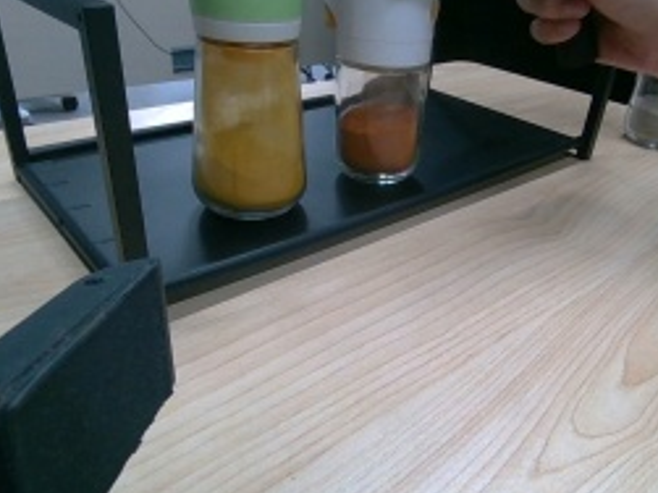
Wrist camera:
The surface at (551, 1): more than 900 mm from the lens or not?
Nope

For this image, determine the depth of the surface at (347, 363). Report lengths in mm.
274 mm

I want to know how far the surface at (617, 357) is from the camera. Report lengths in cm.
27.9 cm

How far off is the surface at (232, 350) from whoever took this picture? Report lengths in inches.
11.1 in

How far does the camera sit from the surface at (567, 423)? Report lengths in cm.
24.1 cm

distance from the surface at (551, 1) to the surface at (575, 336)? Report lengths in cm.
23.1 cm

